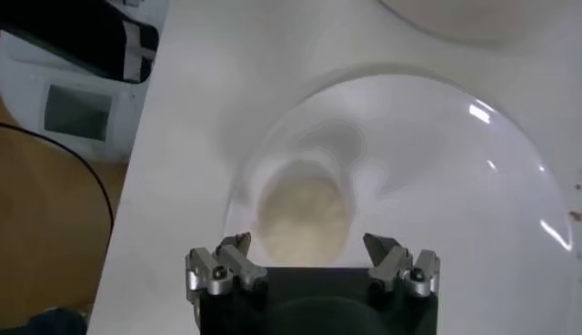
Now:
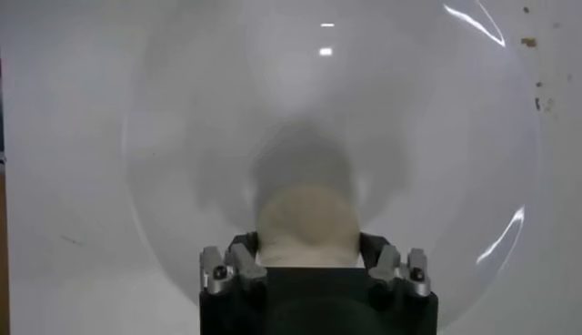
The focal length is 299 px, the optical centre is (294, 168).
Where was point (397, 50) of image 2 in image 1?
[463, 193]
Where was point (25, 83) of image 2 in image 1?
[154, 143]
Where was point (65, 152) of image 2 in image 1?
[168, 208]
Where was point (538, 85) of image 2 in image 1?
out of view
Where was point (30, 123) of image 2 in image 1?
[147, 176]
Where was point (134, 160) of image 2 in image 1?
[221, 231]
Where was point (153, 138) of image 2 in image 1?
[243, 218]
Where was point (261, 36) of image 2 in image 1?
[352, 154]
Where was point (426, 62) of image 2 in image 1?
[486, 210]
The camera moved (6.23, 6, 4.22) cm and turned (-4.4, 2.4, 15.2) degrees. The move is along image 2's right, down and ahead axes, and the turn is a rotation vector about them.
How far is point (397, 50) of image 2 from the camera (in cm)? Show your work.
Same point in image 1: (463, 193)
Lens distortion: small
With the camera's turn undone = (463, 193) rotated by (4.4, -2.4, -15.2) degrees = (445, 127)
Parallax in y = 127 − 50 = 77 px
Pixels from centre = 127 − 168 = -41 px
Depth = (focal length × move down − pixels from centre × move ahead) ÷ parallax = (299 × 6 − (-41) × 4.22) ÷ 77 = (1794 − (-173.02)) ÷ 77 = 1967.02 ÷ 77 = 25.5 cm
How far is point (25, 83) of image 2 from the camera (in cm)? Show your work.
Same point in image 1: (154, 143)
Lens distortion: small
With the camera's turn undone = (154, 143) rotated by (4.4, -2.4, -15.2) degrees = (133, 160)
Parallax in x = 133 − 25 = 108 px
Pixels from centre = 133 − 294 = -161 px
Depth = (focal length × move right − pixels from centre × move ahead) ÷ parallax = (299 × 6.23 − (-161) × 4.22) ÷ 108 = (1862.77 − (-679.42)) ÷ 108 = 2542.19 ÷ 108 = 23.5 cm
